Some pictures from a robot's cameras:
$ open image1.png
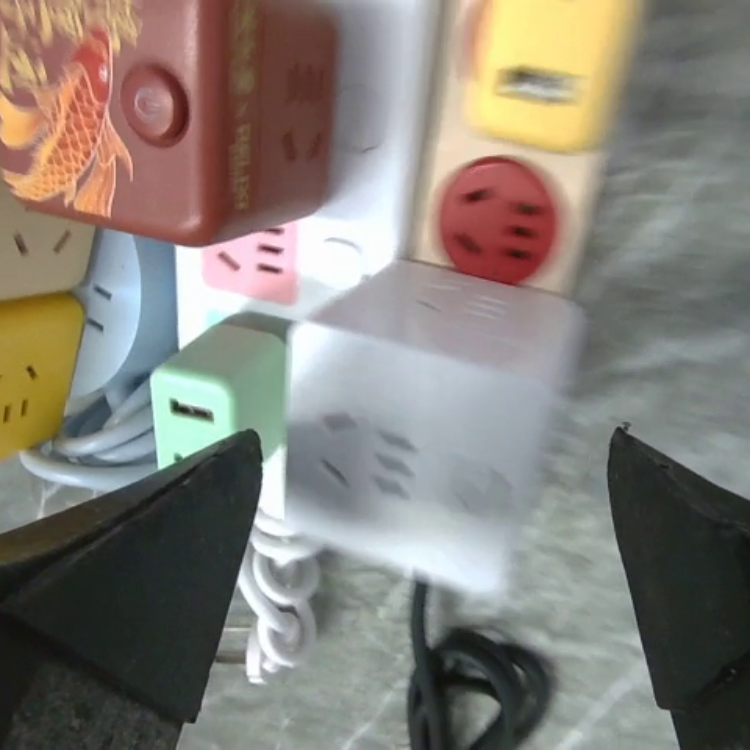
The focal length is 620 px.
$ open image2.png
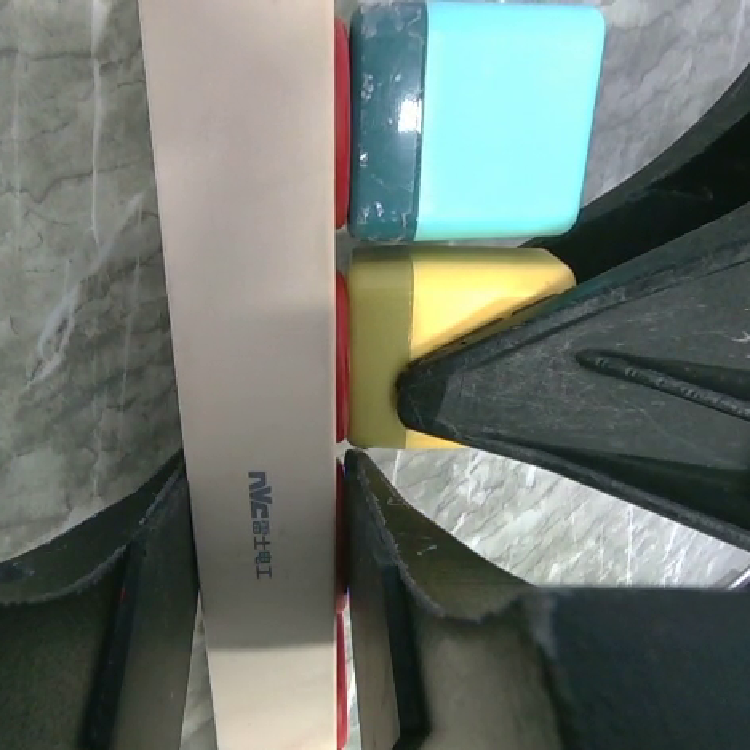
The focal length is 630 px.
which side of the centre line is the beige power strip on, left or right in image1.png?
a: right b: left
a
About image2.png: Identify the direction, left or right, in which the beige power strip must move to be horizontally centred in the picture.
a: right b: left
a
